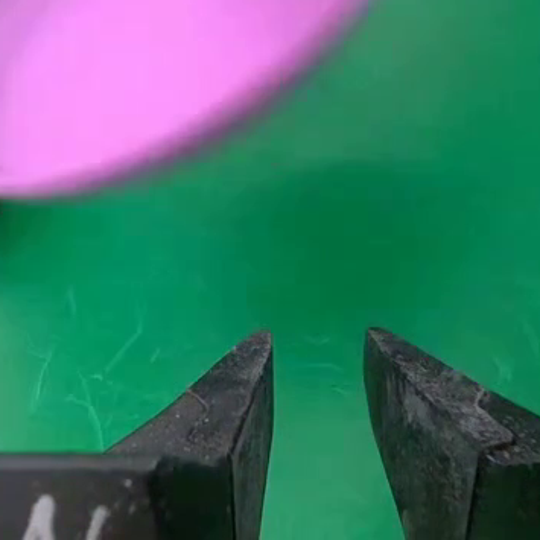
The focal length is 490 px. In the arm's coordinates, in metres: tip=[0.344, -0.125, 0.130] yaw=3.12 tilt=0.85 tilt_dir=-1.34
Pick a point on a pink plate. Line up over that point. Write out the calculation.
Pink plate: at (63, 85)
Spot straight below the gripper: (378, 441)
Offset right in the image ≈ -0.091 m
Offset up in the image ≈ 0.109 m
Image right, in the arm's axes = (cos(yaw), sin(yaw)) = (cos(3.12), sin(3.12)) = (-1.000, 0.022)
Image up, in the arm's axes = (-sin(yaw), cos(yaw)) = (-0.022, -1.000)
Move = offset right × image right + offset up × image up = -0.091 × (-1.000, 0.022) + 0.109 × (-0.022, -1.000) = (0.089, -0.111) m
Goal = tip + move = (0.344, -0.125) + (0.089, -0.111) = (0.433, -0.236) m
Distance to move = √(0.089² + (-0.111)²) = 0.142 m
Lined up already (within 0.02 m)? 0.142 ≥ 0.02, so no
